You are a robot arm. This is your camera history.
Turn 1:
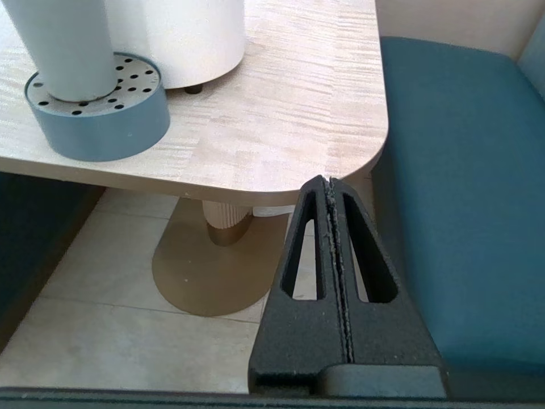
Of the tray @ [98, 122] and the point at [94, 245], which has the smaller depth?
tray @ [98, 122]

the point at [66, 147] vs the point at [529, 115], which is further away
point at [529, 115]

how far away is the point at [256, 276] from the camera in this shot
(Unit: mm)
1099

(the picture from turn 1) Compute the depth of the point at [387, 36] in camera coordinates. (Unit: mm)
1524

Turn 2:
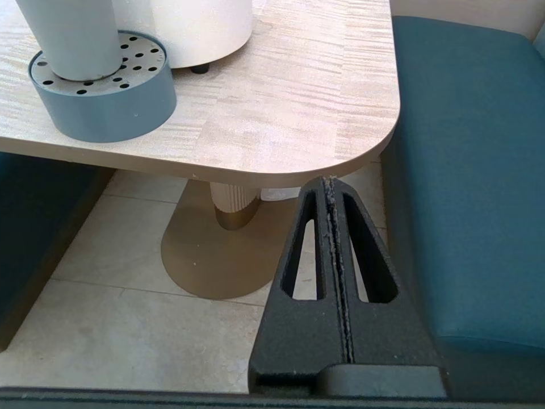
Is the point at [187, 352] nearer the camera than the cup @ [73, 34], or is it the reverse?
cup @ [73, 34]

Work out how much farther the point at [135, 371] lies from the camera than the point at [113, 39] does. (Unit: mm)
581

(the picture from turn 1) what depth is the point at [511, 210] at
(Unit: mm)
761

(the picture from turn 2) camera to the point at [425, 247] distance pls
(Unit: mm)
682

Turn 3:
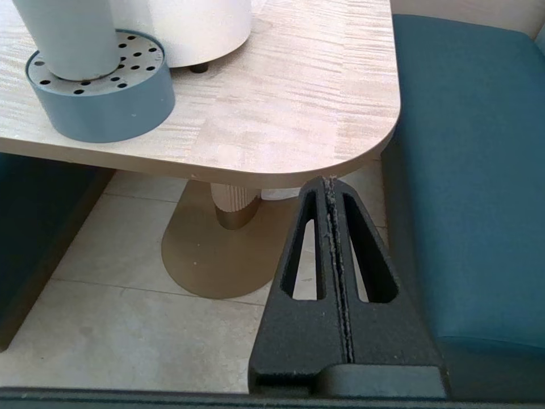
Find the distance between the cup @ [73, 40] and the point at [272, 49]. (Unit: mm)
245

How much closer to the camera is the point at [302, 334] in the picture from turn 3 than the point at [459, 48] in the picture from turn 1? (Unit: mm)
1273

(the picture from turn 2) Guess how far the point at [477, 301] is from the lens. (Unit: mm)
582

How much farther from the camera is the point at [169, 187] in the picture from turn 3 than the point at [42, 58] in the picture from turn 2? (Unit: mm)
956

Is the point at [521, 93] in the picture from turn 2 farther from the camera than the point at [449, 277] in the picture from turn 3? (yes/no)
Yes

